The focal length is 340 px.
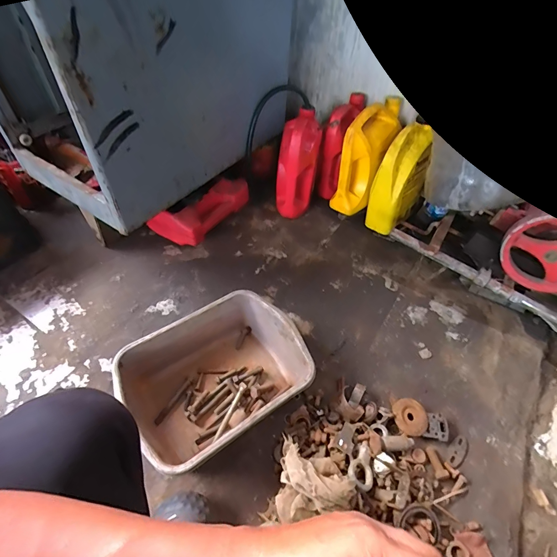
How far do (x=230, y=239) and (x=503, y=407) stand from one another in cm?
75.9

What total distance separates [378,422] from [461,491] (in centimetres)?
17.7

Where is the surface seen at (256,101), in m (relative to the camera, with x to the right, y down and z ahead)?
(-0.052, -0.423, 0.819)

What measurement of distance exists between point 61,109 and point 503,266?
1019 mm

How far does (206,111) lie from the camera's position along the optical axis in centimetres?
72.7

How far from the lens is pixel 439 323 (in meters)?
0.849

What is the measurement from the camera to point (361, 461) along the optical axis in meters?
0.615

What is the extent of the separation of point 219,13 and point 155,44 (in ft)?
0.502

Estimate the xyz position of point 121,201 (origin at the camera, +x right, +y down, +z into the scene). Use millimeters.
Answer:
(-313, -155, 684)

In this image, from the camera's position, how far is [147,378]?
28.31 inches

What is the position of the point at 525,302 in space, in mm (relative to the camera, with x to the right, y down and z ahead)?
(549, 53, 760)

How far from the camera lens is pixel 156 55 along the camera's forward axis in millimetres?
551

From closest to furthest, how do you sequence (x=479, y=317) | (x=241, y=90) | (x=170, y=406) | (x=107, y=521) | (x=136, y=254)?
(x=107, y=521)
(x=170, y=406)
(x=241, y=90)
(x=479, y=317)
(x=136, y=254)

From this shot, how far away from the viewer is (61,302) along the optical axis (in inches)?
32.20

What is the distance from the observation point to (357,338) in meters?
0.820

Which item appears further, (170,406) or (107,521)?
(170,406)

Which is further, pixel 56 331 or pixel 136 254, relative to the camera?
pixel 136 254

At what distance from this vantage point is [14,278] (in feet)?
2.750

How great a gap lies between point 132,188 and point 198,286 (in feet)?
0.960

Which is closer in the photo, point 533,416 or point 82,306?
point 533,416

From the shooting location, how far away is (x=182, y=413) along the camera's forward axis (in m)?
0.683

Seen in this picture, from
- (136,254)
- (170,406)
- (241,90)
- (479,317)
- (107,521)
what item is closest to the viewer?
(107,521)

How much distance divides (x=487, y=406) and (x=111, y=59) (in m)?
0.904
